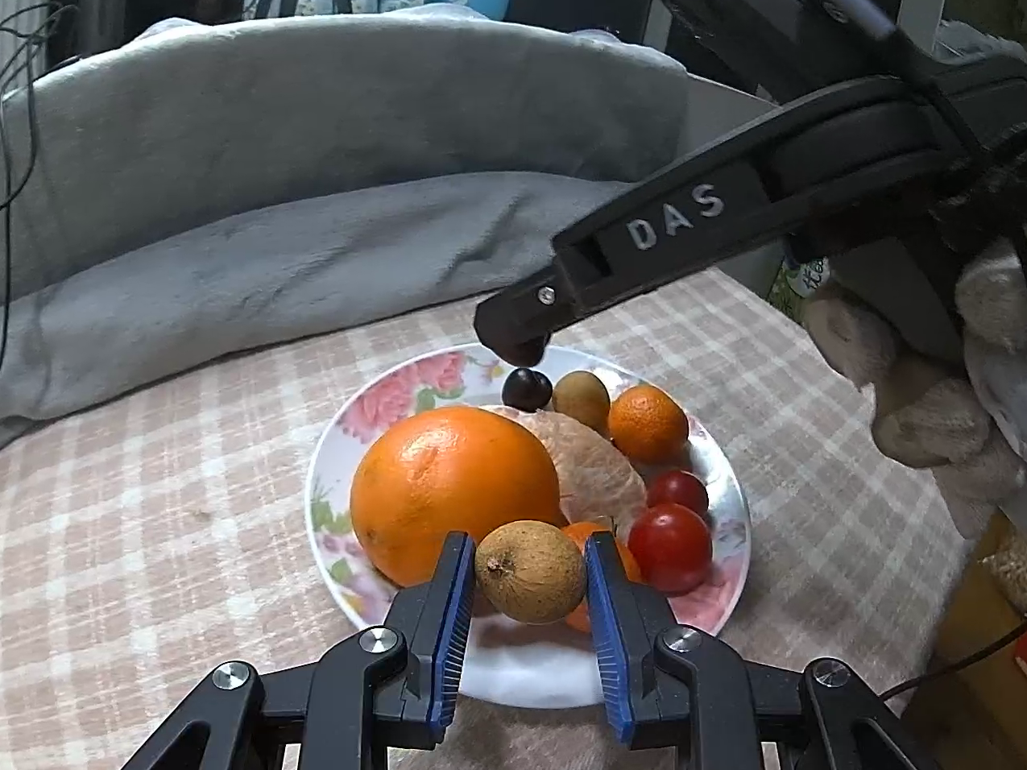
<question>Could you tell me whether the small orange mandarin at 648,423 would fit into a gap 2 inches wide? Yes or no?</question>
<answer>yes</answer>
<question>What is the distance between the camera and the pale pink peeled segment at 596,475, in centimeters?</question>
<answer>20.1 centimeters</answer>
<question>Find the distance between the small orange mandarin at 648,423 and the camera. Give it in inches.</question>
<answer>7.9 inches</answer>
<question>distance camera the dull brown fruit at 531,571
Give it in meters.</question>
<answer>0.118 meters</answer>
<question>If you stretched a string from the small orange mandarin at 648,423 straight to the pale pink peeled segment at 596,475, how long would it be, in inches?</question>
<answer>1.2 inches</answer>
